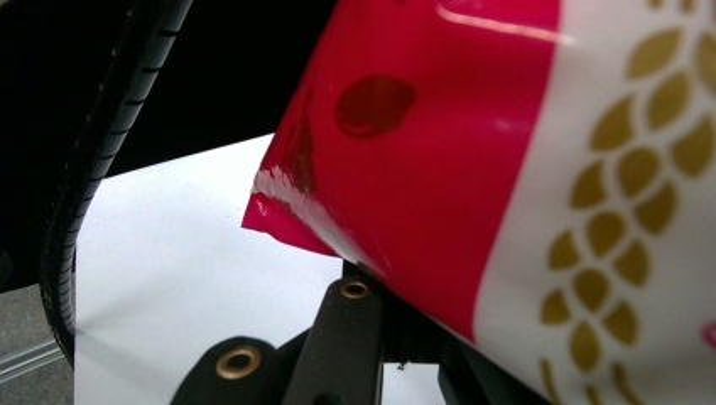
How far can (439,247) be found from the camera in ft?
0.197

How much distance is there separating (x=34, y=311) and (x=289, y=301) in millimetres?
1335

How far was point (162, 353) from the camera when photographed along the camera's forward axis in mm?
200

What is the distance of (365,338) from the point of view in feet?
0.212

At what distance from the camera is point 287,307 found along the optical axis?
22.0 cm

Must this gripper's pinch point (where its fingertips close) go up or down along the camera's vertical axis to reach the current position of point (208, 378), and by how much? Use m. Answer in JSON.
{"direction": "down", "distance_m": 0.020}

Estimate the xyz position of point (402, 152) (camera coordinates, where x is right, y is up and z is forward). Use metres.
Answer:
(0.008, 0.008, 0.060)

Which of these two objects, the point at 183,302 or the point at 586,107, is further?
the point at 183,302

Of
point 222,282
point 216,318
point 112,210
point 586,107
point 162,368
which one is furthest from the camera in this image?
point 112,210

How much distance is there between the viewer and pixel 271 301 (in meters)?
0.226

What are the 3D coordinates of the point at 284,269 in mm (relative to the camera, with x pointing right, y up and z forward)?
(-49, -44, 248)

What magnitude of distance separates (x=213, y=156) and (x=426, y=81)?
0.390 meters

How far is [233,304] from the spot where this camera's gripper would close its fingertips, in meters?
0.152

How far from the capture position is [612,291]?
0.162 ft

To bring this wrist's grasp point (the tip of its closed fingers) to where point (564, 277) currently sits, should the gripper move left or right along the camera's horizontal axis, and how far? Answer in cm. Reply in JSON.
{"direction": "right", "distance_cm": 2.1}

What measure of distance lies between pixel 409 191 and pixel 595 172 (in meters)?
0.026

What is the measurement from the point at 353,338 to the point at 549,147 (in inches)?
1.73

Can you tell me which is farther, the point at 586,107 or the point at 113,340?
the point at 113,340

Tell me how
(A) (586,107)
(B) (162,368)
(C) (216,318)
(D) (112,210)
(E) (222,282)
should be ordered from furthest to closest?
(D) (112,210) > (E) (222,282) > (C) (216,318) > (B) (162,368) > (A) (586,107)

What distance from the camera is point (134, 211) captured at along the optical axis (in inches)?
12.77

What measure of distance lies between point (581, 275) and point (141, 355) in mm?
225

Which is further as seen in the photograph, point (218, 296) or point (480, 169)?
point (218, 296)

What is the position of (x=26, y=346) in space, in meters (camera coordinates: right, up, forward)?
(-0.920, -0.399, 1.015)

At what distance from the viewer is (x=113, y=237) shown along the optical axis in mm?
295

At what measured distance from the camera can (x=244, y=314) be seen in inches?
8.60

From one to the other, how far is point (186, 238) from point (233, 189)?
71 mm

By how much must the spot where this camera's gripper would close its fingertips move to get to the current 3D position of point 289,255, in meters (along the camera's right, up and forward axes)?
(-0.056, -0.029, 0.146)
